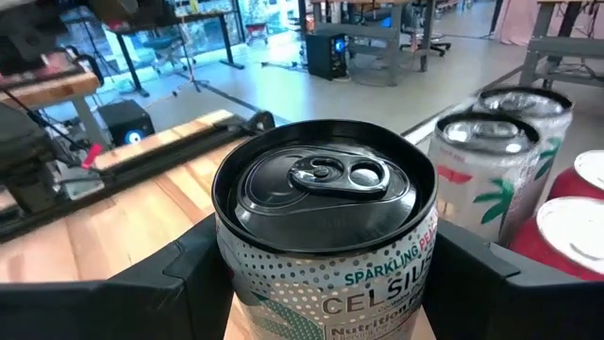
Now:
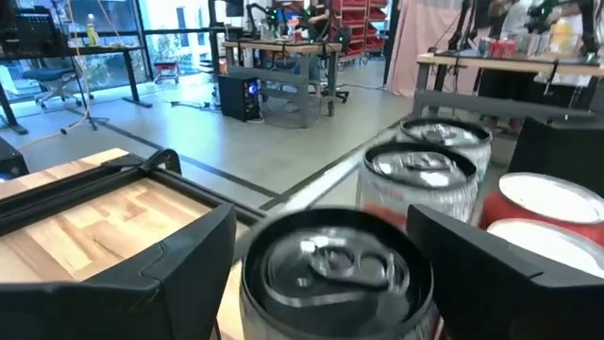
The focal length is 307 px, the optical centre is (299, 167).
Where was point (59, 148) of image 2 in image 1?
[174, 109]
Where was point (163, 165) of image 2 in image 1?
[262, 125]
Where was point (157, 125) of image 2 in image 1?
[249, 85]
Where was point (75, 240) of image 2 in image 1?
[200, 184]
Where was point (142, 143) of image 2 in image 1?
[237, 103]
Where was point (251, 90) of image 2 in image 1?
[338, 47]
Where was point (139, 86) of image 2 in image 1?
[233, 48]
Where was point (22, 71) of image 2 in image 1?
[142, 41]
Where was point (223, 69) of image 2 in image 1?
[310, 26]
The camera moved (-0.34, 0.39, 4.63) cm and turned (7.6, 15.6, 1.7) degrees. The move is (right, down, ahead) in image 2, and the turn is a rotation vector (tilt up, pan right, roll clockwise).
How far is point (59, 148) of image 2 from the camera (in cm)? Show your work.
Match in image 1: (174, 109)
Lens distortion: small
Without the rotation = (174, 109) rotated by (-7.6, -15.6, -1.7) degrees = (63, 150)
Shift in x = 63 − 59 = 4 px, too small to triangulate
Depth by eye ≈ 265.1 cm
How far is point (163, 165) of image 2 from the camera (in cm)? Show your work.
Match in image 1: (262, 125)
Lens distortion: small
Without the rotation = (262, 125) rotated by (-7.6, -15.6, -1.7) degrees = (172, 167)
Shift in x = 172 − 163 = 9 px, too small to triangulate
Depth by eye ≈ 56.4 cm
